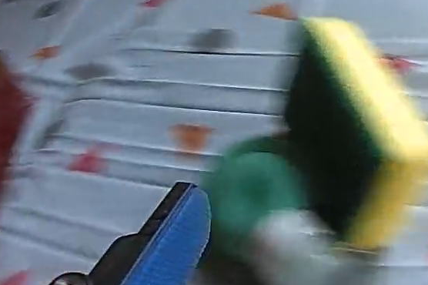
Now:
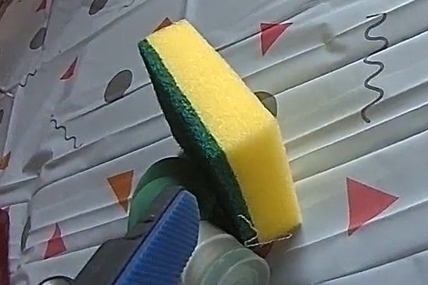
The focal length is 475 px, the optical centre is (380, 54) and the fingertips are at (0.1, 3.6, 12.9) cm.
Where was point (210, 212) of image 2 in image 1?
[318, 205]
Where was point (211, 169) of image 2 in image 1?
[361, 169]
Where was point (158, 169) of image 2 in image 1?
[265, 143]
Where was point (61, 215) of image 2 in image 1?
[107, 136]
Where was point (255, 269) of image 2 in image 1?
[329, 271]
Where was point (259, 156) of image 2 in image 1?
[407, 175]
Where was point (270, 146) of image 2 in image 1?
[426, 170]
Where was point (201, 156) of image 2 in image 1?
[358, 153]
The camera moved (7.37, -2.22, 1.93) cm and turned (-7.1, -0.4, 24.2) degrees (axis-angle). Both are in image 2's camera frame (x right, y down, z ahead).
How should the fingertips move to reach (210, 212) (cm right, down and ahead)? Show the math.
Same point in image 1: (318, 205)
Lens distortion: too large to triangulate
Estimated depth ≈ 19.3 cm
Right of the camera ≈ -7.6 cm
Down from the camera ≈ 7.0 cm
From the fingertips = (right, down, depth) − fingertips = (-7.6, 7.0, 19.3) − (0.1, 3.6, 12.9) = (-7.7, 3.4, 6.4) cm
Would closing now pinch that exact spot? no
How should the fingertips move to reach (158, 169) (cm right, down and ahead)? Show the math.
Same point in image 1: (265, 143)
Lens distortion: too large to triangulate
Estimated depth ≈ 21.0 cm
Right of the camera ≈ -10.9 cm
Down from the camera ≈ 5.6 cm
From the fingertips = (right, down, depth) − fingertips = (-10.9, 5.6, 21.0) − (0.1, 3.6, 12.9) = (-11.0, 2.0, 8.1) cm
Would closing now pinch that exact spot? no
